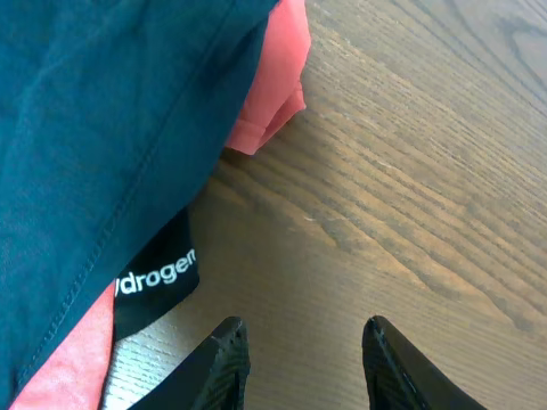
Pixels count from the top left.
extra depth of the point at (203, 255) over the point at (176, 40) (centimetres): 2.9
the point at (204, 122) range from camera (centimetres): 18.7
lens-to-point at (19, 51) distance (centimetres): 16.6
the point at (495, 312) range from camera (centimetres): 26.3
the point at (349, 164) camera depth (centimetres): 24.9
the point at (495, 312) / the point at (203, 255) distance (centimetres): 21.8
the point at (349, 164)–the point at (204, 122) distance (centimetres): 10.6
